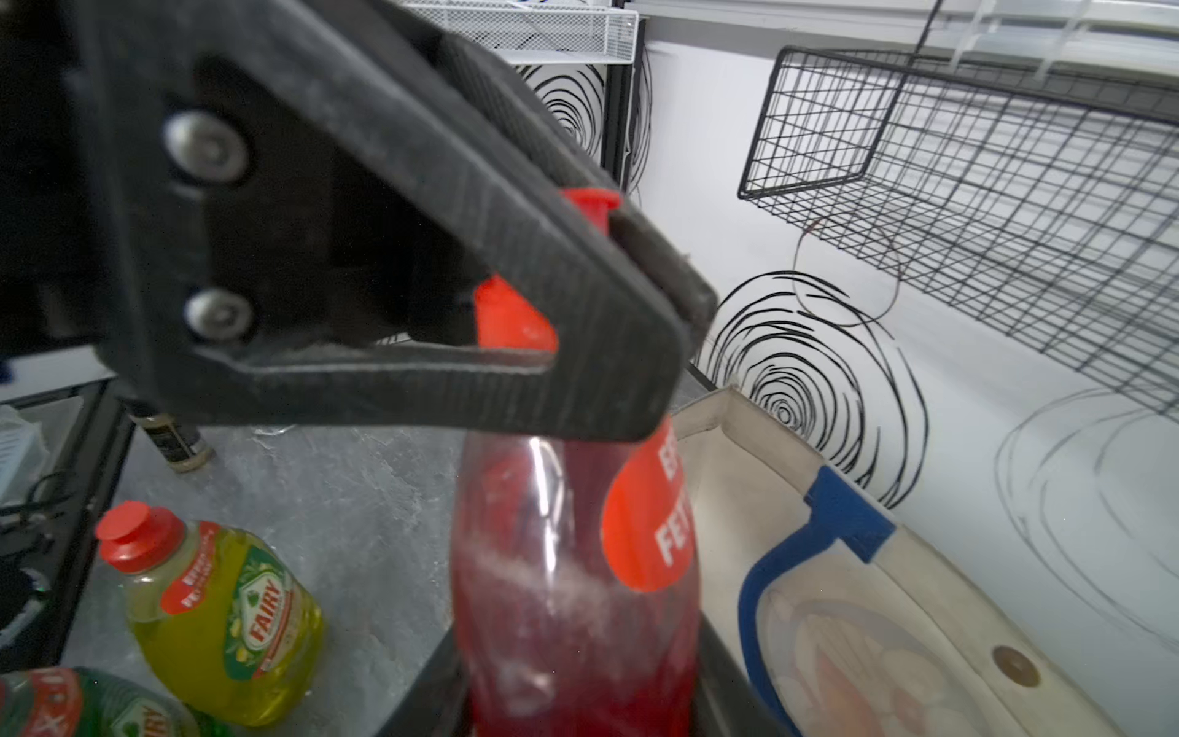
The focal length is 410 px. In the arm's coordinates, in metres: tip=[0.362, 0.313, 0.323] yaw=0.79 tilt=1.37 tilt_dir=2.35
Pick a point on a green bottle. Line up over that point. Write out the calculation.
Green bottle: pixel (100, 707)
Where the gripper would land: (580, 601)
Offset right in the image ~ -0.241 m
Offset up in the image ~ 0.022 m (measured in the arm's xy plane; from this camera angle, the point appears below the landing spot)
Image right, in the arm's axes = (cos(yaw), sin(yaw)) = (cos(0.79), sin(0.79)) = (0.704, 0.710)
Image up, in the arm's axes = (-sin(yaw), cos(yaw)) = (-0.710, 0.704)
Move = offset right * image right + offset up * image up = -0.241 * (0.704, 0.710) + 0.022 * (-0.710, 0.704) = (-0.185, -0.156) m
Goal = tip + move = (0.362, 0.313) + (-0.185, -0.156) = (0.177, 0.157) m
Length of the move = sqrt((-0.185)**2 + (-0.156)**2) = 0.242 m
Lined up already (within 0.02 m)? 0.242 >= 0.02, so no
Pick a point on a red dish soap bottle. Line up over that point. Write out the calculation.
Red dish soap bottle: pixel (575, 574)
Where the gripper would land: (580, 601)
Offset right in the image ~ -0.003 m
Offset up in the image ~ -0.014 m (measured in the arm's xy plane; from this camera angle, the point appears above the landing spot)
Image right, in the arm's axes = (cos(yaw), sin(yaw)) = (cos(0.79), sin(0.79)) = (0.704, 0.710)
Image up, in the arm's axes = (-sin(yaw), cos(yaw)) = (-0.710, 0.704)
Move = offset right * image right + offset up * image up = -0.003 * (0.704, 0.710) + (-0.014) * (-0.710, 0.704) = (0.008, -0.012) m
Goal = tip + move = (0.362, 0.313) + (0.008, -0.012) = (0.370, 0.301) m
Length of the move = sqrt(0.008**2 + (-0.012)**2) = 0.014 m
Lined up already (within 0.02 m)? 0.014 < 0.02, so yes
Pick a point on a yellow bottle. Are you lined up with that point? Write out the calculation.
Yellow bottle: pixel (223, 618)
Where the gripper would land: (580, 601)
Offset right in the image ~ -0.210 m
Offset up in the image ~ 0.066 m (measured in the arm's xy plane; from this camera angle, the point appears below the landing spot)
Image right, in the arm's axes = (cos(yaw), sin(yaw)) = (cos(0.79), sin(0.79)) = (0.704, 0.710)
Image up, in the arm's axes = (-sin(yaw), cos(yaw)) = (-0.710, 0.704)
Move = offset right * image right + offset up * image up = -0.210 * (0.704, 0.710) + 0.066 * (-0.710, 0.704) = (-0.195, -0.103) m
Goal = tip + move = (0.362, 0.313) + (-0.195, -0.103) = (0.167, 0.210) m
Length of the move = sqrt((-0.195)**2 + (-0.103)**2) = 0.221 m
Lined up (within 0.02 m)? 0.221 >= 0.02, so no
